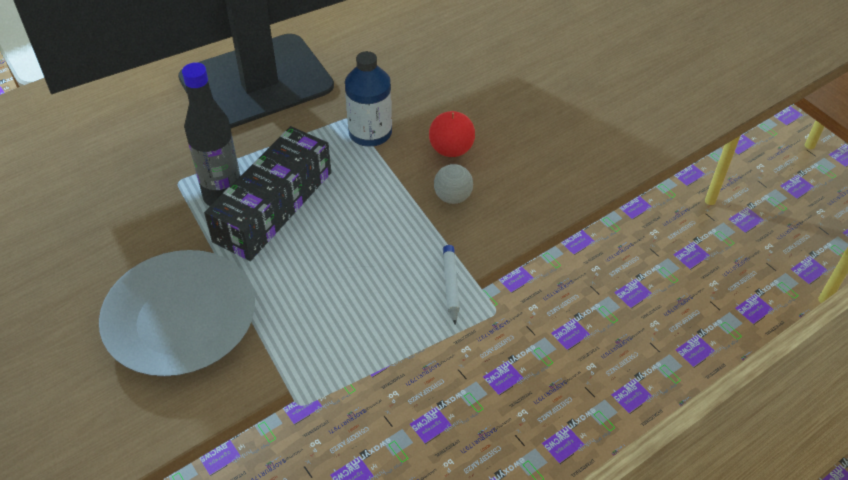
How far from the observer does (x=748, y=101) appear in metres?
1.48

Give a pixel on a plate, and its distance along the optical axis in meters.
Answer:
(176, 312), 1.197 meters

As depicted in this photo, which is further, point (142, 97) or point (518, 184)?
point (142, 97)

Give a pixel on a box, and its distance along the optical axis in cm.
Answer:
(268, 193), 125.0 cm

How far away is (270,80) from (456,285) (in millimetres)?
499

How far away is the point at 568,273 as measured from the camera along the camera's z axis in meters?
2.23

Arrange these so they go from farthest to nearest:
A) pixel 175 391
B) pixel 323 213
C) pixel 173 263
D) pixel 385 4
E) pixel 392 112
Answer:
1. pixel 385 4
2. pixel 392 112
3. pixel 323 213
4. pixel 173 263
5. pixel 175 391

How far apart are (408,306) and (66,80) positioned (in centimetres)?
59.7

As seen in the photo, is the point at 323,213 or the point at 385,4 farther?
the point at 385,4

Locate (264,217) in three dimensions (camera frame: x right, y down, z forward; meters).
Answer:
(-0.217, -0.031, 1.240)

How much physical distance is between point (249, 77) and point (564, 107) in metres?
0.50

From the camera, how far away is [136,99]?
1.47 m

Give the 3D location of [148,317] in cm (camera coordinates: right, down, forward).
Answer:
(-35.9, 10.1, 119.1)

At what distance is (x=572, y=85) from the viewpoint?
149.9 centimetres

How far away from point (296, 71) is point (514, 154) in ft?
1.29

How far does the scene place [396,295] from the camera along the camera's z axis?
1222 mm

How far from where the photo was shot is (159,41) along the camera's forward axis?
4.422 ft

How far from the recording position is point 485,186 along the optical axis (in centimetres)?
135.2

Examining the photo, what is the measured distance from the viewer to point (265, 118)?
1.44 meters
